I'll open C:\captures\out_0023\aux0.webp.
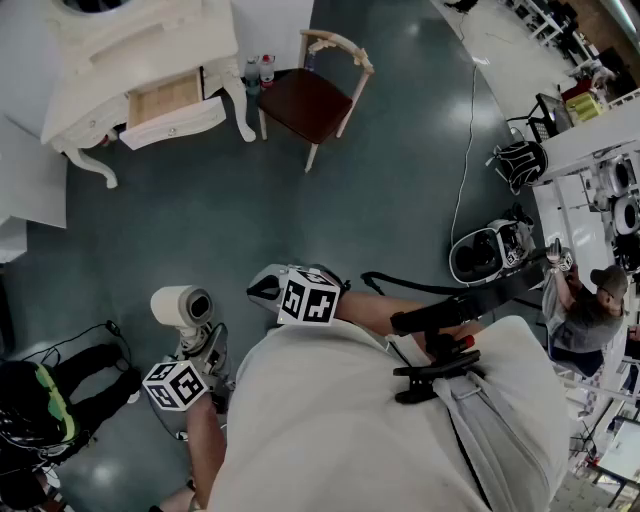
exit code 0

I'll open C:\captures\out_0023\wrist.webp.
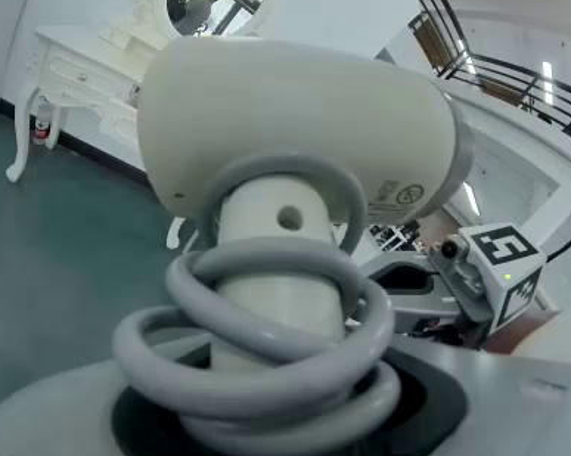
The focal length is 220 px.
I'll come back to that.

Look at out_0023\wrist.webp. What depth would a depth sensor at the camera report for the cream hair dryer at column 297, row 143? Approximately 0.093 metres.
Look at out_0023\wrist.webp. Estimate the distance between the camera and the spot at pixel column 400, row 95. 0.094 metres, roughly.
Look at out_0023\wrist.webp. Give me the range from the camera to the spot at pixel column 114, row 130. 0.581 metres.
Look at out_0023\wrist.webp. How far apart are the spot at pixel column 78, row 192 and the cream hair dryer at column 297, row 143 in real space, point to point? Around 1.532 metres, point to point.
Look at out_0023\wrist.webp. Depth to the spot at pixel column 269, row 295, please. About 0.074 metres.
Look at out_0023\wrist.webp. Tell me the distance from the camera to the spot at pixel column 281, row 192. The depth is 0.089 metres.
